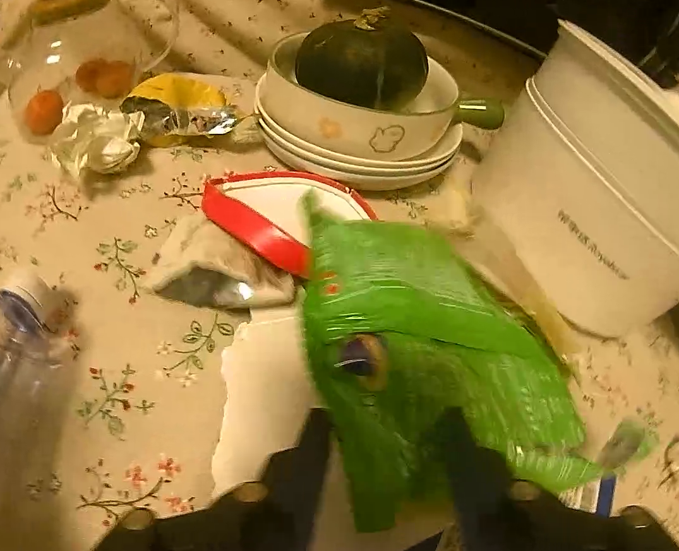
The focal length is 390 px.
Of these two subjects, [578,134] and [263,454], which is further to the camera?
[578,134]

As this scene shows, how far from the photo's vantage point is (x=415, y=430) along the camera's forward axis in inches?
4.51

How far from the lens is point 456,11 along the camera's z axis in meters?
0.31

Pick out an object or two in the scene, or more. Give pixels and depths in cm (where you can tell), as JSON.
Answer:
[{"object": "green snack wrapper", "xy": [423, 344]}, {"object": "white electric pot", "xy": [625, 205], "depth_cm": 17.8}]

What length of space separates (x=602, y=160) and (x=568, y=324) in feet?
0.46

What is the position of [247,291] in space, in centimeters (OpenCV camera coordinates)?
(-4.6, 0.7, 19.2)

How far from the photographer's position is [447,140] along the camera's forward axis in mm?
284

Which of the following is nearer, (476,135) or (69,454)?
(69,454)

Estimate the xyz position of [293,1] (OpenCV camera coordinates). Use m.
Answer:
(-0.059, -0.300, 0.346)

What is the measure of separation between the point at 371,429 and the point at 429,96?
25.4cm

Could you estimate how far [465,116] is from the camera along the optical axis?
0.29 meters

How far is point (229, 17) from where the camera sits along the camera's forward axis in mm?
363

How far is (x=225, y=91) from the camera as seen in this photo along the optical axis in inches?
13.42

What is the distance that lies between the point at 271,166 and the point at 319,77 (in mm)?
77

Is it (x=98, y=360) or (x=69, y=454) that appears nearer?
(x=69, y=454)

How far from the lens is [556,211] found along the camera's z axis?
8.58 inches

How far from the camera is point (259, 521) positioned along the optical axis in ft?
0.23

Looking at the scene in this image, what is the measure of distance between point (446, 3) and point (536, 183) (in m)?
0.22
